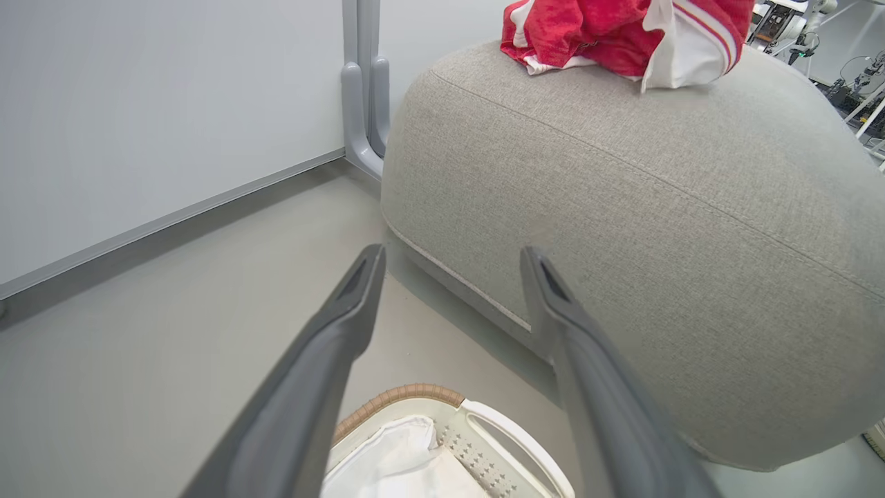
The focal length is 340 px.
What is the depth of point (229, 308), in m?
0.470
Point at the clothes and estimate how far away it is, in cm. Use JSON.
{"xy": [588, 31], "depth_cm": 32.5}
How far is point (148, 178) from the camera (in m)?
0.427
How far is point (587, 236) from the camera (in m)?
0.296
